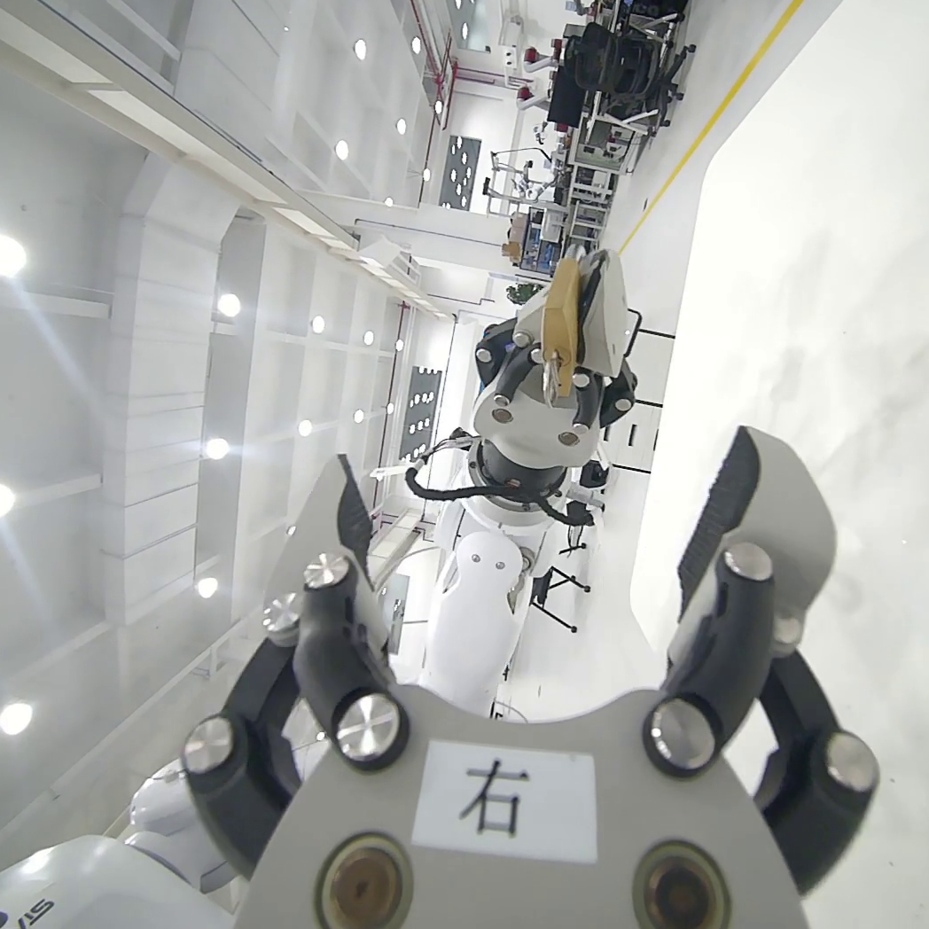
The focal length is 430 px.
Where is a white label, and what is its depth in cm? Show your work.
Pixel: (487, 799)
Edges: (420, 793), (596, 810)
Apparent span = sqrt((596 - 420)^2 + (810 - 793)^2) = 177 px
Real span: about 2.7 cm
Distance from the camera = focal length * real span / apparent span = 430 * 2.7 / 177 = 6.6 cm
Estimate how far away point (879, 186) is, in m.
0.260
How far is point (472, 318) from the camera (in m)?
7.321
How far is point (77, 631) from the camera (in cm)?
347.4
